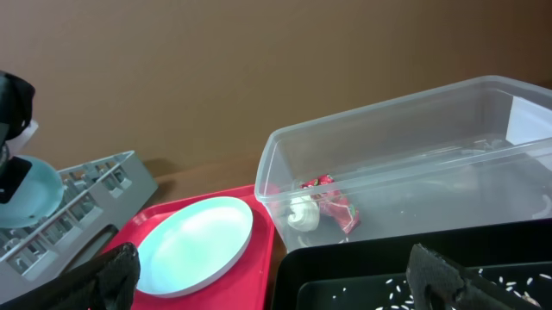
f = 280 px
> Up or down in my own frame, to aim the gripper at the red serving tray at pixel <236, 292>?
In the gripper frame, the vertical direction toward the red serving tray at pixel <236, 292> is down.
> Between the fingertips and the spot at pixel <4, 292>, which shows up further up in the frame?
In the frame, the fingertips appear further up.
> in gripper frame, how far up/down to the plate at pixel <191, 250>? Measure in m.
The TCP, moving up or down in the gripper frame to center on the plate at pixel <191, 250>, needs to go 0.225 m down.
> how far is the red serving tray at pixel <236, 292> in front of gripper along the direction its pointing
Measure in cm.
About 14.9 cm.
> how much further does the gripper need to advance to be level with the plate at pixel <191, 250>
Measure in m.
That'd be 0.238 m.
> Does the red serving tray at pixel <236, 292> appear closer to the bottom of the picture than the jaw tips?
Yes.
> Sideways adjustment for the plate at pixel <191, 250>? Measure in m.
Best guess: 0.121 m left.
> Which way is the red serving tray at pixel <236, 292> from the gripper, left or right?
It's left for the red serving tray at pixel <236, 292>.
